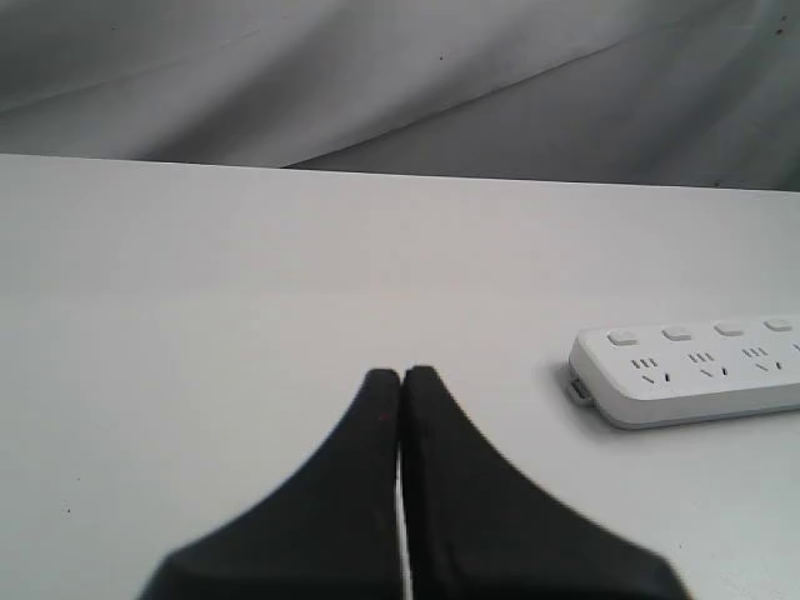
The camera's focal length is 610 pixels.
Laterally, the switch near (676, 334) lies away from the gripper tips by 7.4 inches to the right.
The lateral shift required before the jaws line up with the power strip near (654, 375) is 6.2 inches to the right.
Counting only the direction the gripper points, the switch near (676, 334) is ahead of the jaw tips by 11.0 inches.
